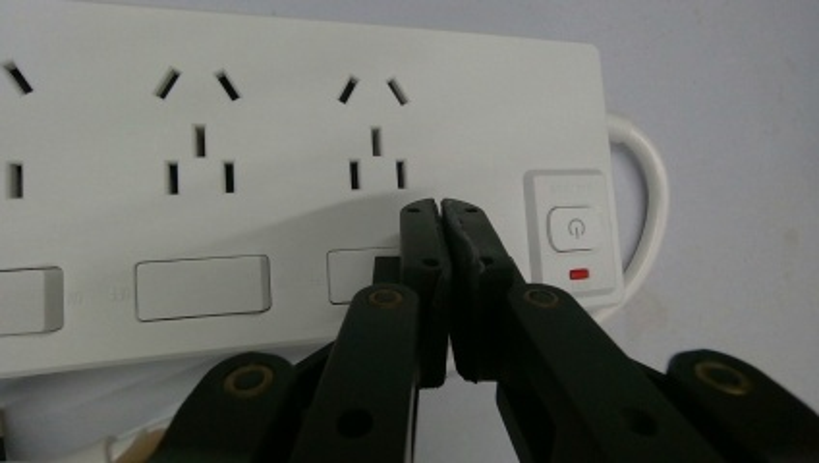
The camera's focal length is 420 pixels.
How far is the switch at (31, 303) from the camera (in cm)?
9.3
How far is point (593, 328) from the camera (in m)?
0.066
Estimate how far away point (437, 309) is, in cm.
7.6
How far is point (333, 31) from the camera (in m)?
0.113
